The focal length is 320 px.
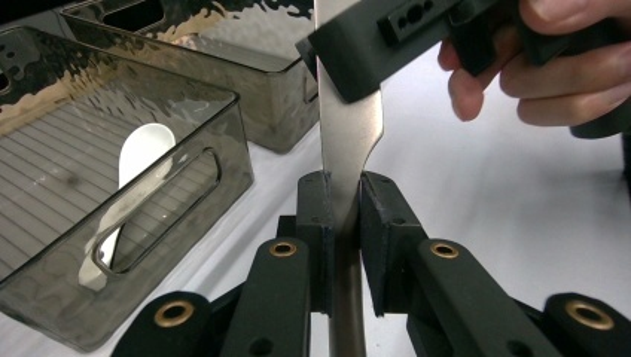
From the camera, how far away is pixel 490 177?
0.258m

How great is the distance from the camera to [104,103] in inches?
12.24

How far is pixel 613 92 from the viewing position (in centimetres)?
14.0

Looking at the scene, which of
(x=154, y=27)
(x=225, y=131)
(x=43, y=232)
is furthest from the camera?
(x=154, y=27)

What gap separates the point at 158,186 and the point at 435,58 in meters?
0.351

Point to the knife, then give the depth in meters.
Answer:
(346, 127), 0.096 meters

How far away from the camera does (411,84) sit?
0.351 m

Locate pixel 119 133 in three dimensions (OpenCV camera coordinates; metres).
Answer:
(-0.182, -0.043, 0.299)

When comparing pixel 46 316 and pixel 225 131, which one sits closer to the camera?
pixel 46 316

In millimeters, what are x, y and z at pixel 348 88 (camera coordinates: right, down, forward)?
(9, -24, 85)

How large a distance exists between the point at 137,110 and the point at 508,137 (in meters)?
0.335

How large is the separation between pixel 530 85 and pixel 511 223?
0.112 metres

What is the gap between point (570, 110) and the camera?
14.8 centimetres

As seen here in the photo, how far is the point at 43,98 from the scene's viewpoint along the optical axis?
12.61 inches

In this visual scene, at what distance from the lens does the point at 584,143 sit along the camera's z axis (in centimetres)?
28.5

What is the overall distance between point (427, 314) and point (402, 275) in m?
0.013

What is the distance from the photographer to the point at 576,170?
263 millimetres

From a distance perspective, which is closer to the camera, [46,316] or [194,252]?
[46,316]
